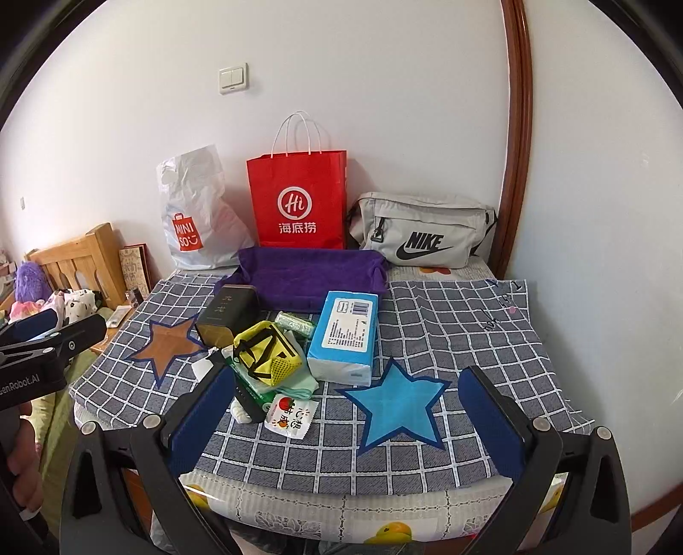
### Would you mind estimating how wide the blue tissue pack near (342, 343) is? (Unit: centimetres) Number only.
9.0

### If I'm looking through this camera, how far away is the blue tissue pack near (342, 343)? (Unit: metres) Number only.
0.370

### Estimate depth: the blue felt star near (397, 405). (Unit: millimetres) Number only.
340

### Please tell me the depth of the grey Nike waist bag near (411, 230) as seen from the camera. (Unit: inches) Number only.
24.1

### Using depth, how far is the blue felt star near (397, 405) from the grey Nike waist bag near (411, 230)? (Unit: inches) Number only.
16.5

